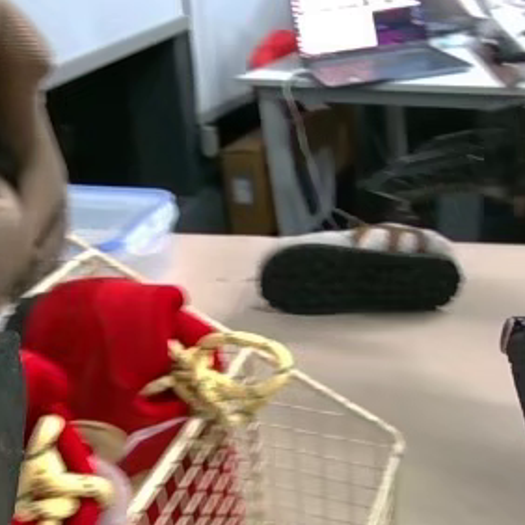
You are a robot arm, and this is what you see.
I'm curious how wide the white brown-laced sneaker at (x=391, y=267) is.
6.5 centimeters.
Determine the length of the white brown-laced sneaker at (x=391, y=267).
14.7 centimeters.
